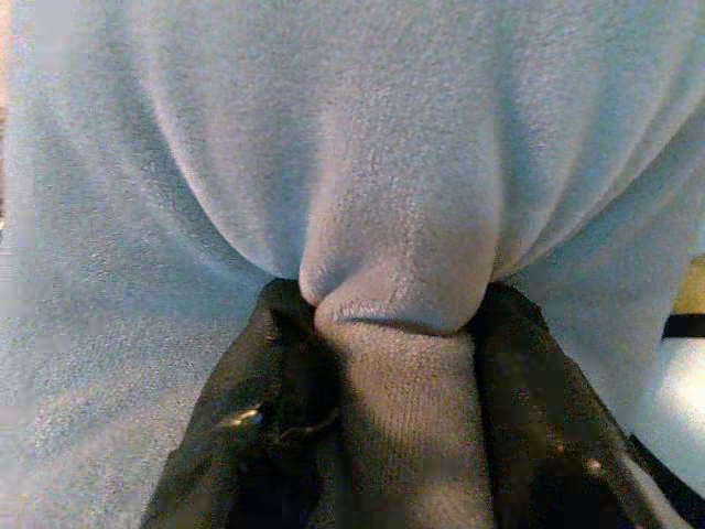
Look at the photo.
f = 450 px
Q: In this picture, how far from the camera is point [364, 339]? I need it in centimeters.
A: It's about 7.0 cm away.
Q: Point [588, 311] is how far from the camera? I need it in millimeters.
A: Depth: 108 mm.
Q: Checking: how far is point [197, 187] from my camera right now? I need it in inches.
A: Close to 2.9 in.
